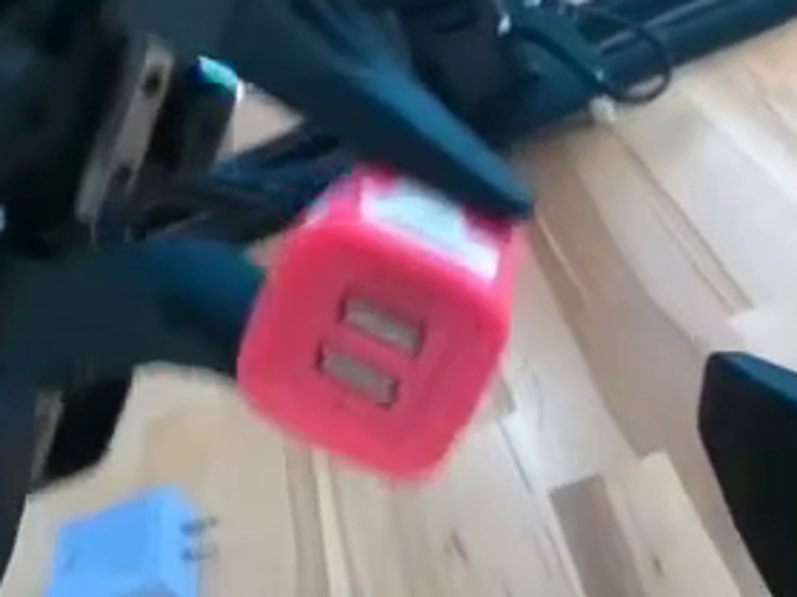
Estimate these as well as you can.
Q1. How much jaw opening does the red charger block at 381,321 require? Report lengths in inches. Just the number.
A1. 1.3

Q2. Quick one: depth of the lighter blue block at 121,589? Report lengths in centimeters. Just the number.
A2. 35.3

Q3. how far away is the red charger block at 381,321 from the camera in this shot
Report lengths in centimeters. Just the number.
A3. 12.9

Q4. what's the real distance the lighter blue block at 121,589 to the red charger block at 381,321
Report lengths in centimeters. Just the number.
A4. 26.7

